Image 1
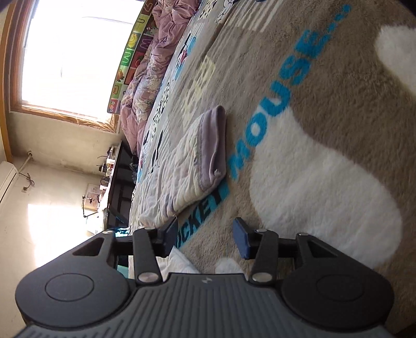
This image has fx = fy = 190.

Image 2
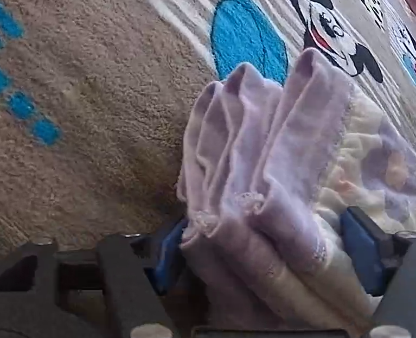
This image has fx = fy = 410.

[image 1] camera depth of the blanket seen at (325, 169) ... 93 mm.
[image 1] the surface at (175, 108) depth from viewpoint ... 482 mm.
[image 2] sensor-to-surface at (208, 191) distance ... 126 mm.
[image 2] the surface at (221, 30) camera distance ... 242 mm.
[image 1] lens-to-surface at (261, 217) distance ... 134 mm.
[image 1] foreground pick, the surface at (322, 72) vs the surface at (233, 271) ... The surface at (322, 72).
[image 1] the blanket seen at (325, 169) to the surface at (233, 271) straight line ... 110 mm.
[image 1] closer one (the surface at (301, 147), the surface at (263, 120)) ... The surface at (301, 147).
